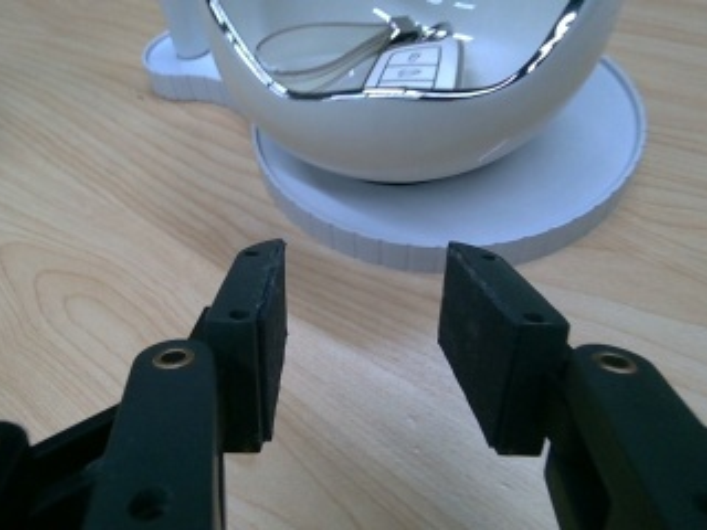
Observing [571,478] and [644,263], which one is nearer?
[571,478]

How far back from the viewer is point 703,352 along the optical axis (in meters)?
0.157

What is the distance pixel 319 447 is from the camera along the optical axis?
0.479 feet

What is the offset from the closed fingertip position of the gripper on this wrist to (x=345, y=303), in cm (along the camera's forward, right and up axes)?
(6.2, -0.5, -0.8)

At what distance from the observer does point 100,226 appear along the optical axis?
0.678ft

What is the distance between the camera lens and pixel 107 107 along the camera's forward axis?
26.1 cm

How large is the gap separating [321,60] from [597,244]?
0.427 feet

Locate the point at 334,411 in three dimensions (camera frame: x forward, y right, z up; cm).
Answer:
(15.2, -0.6, -4.7)

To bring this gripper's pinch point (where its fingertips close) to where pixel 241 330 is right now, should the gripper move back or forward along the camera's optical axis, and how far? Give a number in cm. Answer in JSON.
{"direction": "back", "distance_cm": 3.9}

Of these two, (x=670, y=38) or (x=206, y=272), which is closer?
(x=206, y=272)

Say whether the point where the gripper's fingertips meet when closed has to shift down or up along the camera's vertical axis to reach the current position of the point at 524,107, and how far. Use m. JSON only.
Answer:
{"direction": "up", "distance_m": 0.051}

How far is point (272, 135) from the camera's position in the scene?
0.526ft

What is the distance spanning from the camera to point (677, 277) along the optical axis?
173mm

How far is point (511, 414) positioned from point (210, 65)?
9.54 inches

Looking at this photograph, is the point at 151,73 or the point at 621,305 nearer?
the point at 621,305

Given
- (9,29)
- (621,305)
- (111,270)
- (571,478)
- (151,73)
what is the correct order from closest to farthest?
(571,478) < (621,305) < (111,270) < (151,73) < (9,29)

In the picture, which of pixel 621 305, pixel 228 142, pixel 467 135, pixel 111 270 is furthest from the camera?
pixel 228 142

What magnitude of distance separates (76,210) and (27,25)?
0.708ft

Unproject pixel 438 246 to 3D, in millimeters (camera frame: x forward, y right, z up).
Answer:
(170, 29, 7)

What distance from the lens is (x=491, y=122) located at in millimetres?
138

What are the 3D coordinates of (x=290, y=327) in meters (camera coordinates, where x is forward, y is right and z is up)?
(0.171, -0.023, -0.022)

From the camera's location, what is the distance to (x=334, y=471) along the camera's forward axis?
0.464 ft

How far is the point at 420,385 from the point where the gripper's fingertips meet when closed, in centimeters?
5.7

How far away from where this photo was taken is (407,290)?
0.580 ft

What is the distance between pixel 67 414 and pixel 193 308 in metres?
0.055

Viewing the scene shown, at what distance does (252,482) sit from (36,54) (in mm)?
318

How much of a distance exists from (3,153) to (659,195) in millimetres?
312
